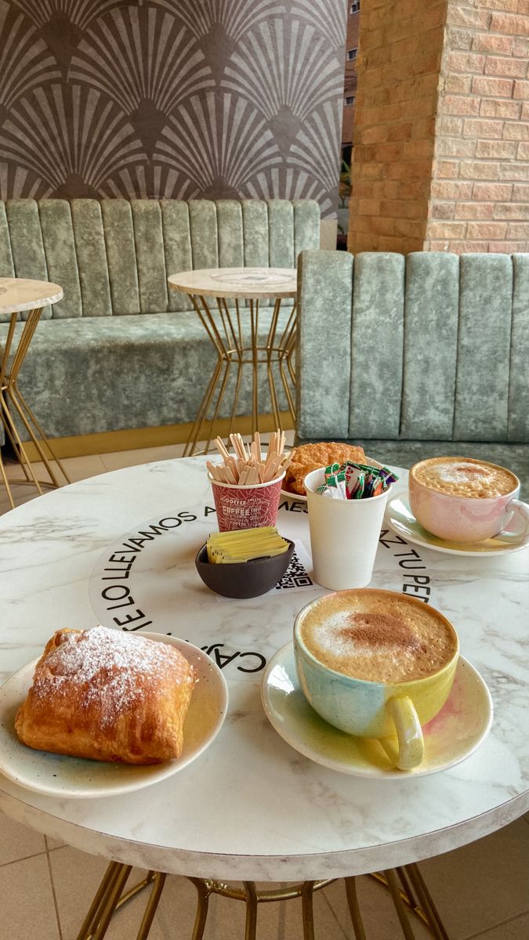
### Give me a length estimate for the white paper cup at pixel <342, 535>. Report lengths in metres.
Approximately 0.104 m

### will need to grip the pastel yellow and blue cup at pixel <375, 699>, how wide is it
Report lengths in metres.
Approximately 0.093 m

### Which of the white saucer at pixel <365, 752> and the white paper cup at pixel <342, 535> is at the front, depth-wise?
The white saucer

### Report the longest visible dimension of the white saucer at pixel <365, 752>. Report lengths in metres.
Approximately 0.147 m

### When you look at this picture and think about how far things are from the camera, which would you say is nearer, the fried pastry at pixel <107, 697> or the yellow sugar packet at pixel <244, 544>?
The fried pastry

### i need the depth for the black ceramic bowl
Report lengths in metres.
Approximately 0.779 m

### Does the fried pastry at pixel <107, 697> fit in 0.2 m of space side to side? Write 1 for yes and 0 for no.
1

